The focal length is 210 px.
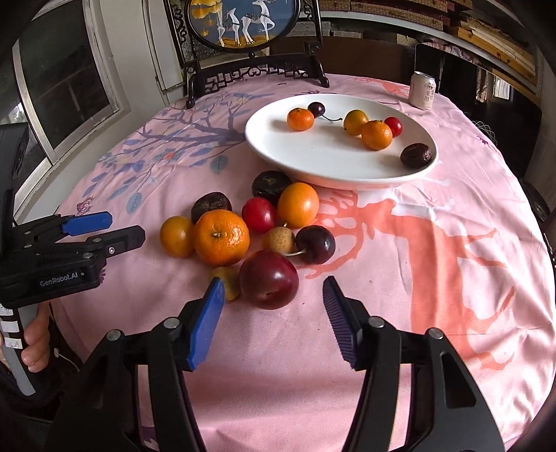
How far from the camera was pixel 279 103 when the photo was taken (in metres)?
0.306

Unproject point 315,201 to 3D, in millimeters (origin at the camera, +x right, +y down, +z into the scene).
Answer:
(33, -21, 174)

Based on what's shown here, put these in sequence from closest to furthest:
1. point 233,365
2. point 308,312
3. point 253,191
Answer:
point 233,365
point 308,312
point 253,191

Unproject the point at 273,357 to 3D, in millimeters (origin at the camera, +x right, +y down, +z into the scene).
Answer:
(-1, 85, 122)

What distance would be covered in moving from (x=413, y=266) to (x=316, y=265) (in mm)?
83

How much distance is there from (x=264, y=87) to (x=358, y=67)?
0.788 metres

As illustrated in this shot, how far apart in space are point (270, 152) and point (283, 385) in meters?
0.235

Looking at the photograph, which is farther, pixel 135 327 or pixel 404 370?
pixel 135 327

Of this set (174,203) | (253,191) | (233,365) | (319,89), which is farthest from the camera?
(319,89)

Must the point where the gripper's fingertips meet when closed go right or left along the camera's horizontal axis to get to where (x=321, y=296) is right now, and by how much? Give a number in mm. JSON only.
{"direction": "right", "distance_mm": 32}

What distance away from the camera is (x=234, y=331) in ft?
0.445

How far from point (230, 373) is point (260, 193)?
153 millimetres

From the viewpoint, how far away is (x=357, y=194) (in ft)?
0.681

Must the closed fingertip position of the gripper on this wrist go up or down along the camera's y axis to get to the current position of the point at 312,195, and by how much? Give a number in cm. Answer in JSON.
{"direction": "up", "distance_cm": 6.3}

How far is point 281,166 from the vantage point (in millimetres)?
193

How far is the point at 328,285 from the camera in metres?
0.109

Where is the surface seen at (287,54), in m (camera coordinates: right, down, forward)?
(0.033, -0.476, 0.448)

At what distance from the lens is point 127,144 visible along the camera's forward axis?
1.289ft

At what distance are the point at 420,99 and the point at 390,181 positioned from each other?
0.395 meters

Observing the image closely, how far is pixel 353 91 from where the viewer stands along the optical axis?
0.424 metres

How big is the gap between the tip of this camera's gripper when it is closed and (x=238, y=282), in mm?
34

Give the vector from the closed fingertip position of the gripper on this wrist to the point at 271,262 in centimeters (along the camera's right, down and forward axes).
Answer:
(-0.3, -1.5, 0.1)

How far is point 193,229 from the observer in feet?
0.558

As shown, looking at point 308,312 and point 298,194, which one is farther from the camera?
point 298,194

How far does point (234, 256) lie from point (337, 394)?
0.392 feet

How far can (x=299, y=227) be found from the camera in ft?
0.572
